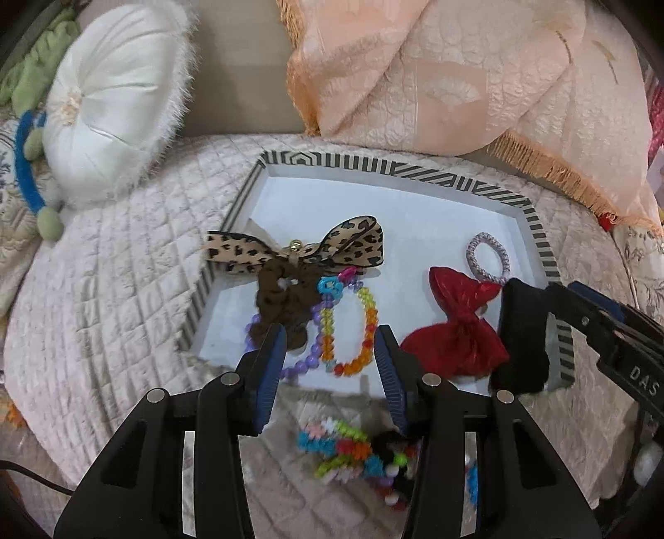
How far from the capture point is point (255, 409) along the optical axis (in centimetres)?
6.7

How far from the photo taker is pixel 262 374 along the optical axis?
8.1cm

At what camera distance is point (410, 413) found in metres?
0.066

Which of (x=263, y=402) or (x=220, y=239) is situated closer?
(x=263, y=402)

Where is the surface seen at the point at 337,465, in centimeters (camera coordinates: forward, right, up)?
(13.4, 0.6, -12.8)

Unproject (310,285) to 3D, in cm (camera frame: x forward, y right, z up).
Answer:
(19.4, -1.4, -1.0)

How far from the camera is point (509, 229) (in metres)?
0.256

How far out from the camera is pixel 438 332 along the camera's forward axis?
17.9 cm

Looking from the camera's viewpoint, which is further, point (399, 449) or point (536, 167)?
point (536, 167)

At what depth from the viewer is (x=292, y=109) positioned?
34.9cm

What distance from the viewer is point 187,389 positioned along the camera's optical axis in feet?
0.557

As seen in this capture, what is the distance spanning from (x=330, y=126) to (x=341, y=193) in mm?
133

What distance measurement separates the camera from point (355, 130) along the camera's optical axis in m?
0.327

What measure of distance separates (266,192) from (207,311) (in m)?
0.151

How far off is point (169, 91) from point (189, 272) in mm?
255

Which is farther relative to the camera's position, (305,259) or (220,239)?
(305,259)

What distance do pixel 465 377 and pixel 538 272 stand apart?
15.5 centimetres

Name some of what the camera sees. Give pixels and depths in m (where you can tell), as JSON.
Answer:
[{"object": "brown scrunchie", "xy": [289, 298], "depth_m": 0.184}, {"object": "white round cushion", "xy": [108, 103]}, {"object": "lilac hair tie", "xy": [485, 257]}, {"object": "striped-rim tray", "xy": [373, 166], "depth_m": 0.260}, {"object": "red bow", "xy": [460, 327], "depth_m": 0.178}, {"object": "peach fringed blanket", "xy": [456, 74], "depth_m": 0.226}]
